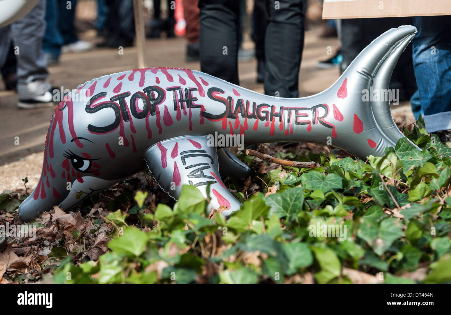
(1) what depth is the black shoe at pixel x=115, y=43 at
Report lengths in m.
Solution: The black shoe at pixel x=115, y=43 sits about 4.20 m away.
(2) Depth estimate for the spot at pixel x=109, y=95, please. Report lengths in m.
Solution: About 1.41 m from the camera.
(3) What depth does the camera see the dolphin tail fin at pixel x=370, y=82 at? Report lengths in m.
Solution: Approximately 1.44 m.
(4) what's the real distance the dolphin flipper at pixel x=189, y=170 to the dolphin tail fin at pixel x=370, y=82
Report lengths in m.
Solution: Just about 0.43 m.
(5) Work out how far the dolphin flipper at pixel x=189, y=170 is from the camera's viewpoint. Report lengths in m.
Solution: Estimated at 1.39 m.
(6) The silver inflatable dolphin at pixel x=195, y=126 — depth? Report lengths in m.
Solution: Estimated at 1.44 m.
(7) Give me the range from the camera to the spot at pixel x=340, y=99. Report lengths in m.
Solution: 1.44 m, roughly.
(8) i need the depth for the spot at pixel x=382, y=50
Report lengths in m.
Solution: It's roughly 1.43 m from the lens.
